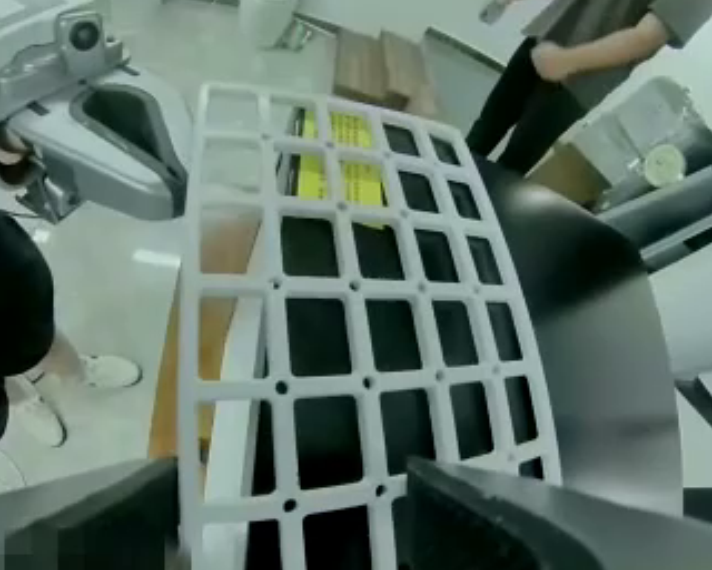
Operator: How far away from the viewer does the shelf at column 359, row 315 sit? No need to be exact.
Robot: 5 in.
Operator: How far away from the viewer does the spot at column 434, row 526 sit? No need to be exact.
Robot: 3 in.
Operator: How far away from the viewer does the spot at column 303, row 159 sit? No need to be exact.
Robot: 6 in.
